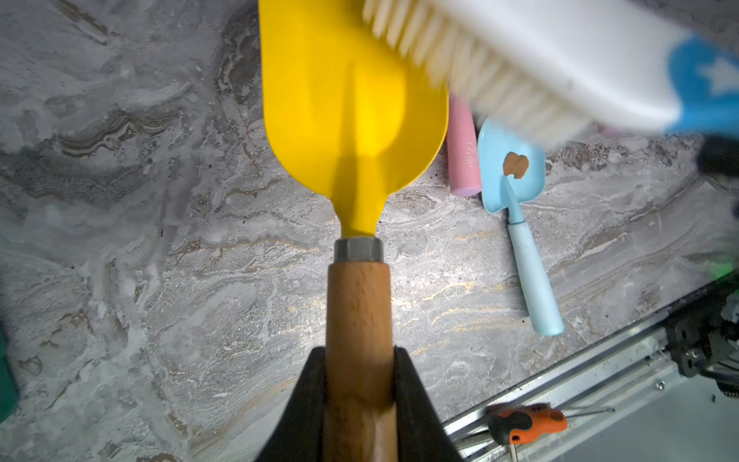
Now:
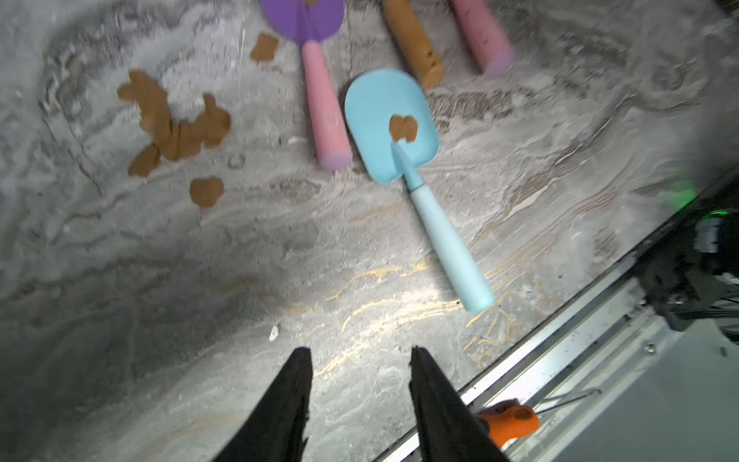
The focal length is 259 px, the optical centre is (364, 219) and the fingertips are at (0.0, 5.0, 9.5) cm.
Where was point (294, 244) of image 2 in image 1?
[406, 249]
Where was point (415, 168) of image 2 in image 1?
[518, 203]
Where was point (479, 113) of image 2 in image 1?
[578, 163]
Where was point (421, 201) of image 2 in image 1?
[520, 235]
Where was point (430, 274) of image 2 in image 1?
[507, 295]
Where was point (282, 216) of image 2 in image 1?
[401, 223]
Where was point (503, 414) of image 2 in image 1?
[539, 413]
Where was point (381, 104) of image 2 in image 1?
[504, 141]
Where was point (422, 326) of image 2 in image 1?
[491, 334]
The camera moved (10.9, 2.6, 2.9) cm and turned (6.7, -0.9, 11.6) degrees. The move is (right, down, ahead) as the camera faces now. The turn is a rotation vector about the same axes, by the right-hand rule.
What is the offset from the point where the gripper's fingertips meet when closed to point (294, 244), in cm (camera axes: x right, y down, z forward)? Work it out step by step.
Same point in image 1: (406, 249)
Lens distortion: small
Without the rotation = (406, 249) rotated by (-6.7, 0.9, -11.6) degrees = (419, 270)
Disparity in x = 419 - 294 = 125 px
Pixels from centre = 419 - 364 = 55 px
Depth = (focal length · move right - pixels from centre · move ahead) / disparity = (259 · 10.9 - 55 · 2.9) / 125 = (2823.1 - 159.5) / 125 = 2663.6 / 125 = 21.3 cm
Right of the camera = (x - centre x) · depth / focal length = (294 - 364) · 21.3 / 259 = -5.8 cm
Down from the camera = (y - centre y) · depth / focal length = (244 - 219) · 21.3 / 259 = 2.1 cm
From the fingertips = (right, down, depth) - fingertips = (-5.8, 2.1, 21.3) - (0.0, 5.0, 9.5) = (-5.8, -2.9, 11.8) cm
Between the fingers? no
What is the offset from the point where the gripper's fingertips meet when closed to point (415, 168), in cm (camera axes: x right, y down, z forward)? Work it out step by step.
Same point in image 1: (518, 203)
Lens distortion: small
Without the rotation = (518, 203) rotated by (-6.7, 0.9, -11.6) degrees = (519, 202)
Disparity in x = 519 - 415 = 104 px
Pixels from centre = 519 - 364 = 155 px
Depth = (focal length · move right - pixels from centre · move ahead) / disparity = (259 · 10.9 - 155 · 2.9) / 104 = (2823.1 - 449.5) / 104 = 2373.6 / 104 = 22.8 cm
Right of the camera ≈ 4.5 cm
Down from the camera ≈ -4.2 cm
From the fingertips = (right, down, depth) - fingertips = (4.5, -4.2, 22.8) - (0.0, 5.0, 9.5) = (4.5, -9.2, 13.3) cm
Between the fingers? no
